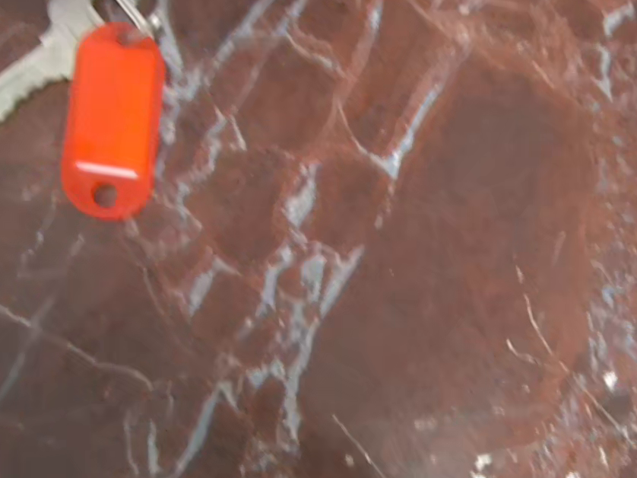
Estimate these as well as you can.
What's the overall length of the orange-tagged key?
a. 5.0 centimeters
b. 2.8 centimeters
c. 8.9 centimeters
-> a
what depth is the orange-tagged key at
a. 13.4 centimeters
b. 6.1 centimeters
-> a
